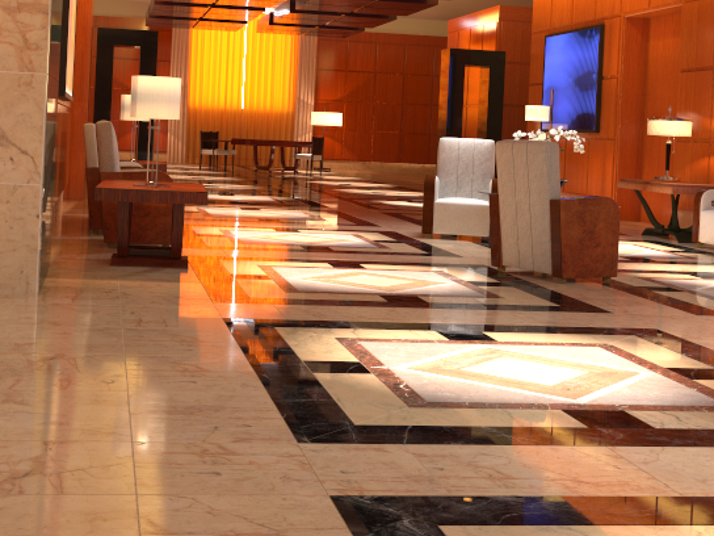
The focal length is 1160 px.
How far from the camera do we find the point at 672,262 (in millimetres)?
10118

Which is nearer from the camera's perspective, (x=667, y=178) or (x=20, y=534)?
(x=20, y=534)

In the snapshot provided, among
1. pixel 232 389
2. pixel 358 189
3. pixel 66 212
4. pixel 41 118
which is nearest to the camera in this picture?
pixel 232 389

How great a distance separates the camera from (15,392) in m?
4.01

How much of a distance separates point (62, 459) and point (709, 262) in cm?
803

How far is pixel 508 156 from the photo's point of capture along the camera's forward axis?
830 centimetres

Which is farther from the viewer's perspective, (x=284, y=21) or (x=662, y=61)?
(x=284, y=21)

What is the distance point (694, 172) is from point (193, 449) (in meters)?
10.8

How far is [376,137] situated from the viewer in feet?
103

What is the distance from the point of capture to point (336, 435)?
147 inches

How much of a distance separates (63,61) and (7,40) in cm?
247

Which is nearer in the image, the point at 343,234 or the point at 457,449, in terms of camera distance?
the point at 457,449

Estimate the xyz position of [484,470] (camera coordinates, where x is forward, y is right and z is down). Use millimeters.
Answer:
(3452, 361, 573)

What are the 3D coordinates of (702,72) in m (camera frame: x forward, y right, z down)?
(13.08, 3.83, -2.17)

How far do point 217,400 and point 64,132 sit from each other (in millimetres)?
7007

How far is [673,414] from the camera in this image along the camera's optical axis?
434 centimetres

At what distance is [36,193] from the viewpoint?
20.1 ft

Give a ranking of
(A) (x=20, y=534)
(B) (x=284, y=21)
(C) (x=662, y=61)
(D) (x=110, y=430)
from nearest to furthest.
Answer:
(A) (x=20, y=534) → (D) (x=110, y=430) → (C) (x=662, y=61) → (B) (x=284, y=21)

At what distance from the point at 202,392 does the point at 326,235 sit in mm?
6680

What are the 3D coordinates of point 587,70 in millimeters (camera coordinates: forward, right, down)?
(15986, 3147, -2705)

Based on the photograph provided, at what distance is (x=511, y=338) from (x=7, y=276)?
266 centimetres

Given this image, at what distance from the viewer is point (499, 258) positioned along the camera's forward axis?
28.0 ft

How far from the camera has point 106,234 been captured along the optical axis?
8670 millimetres
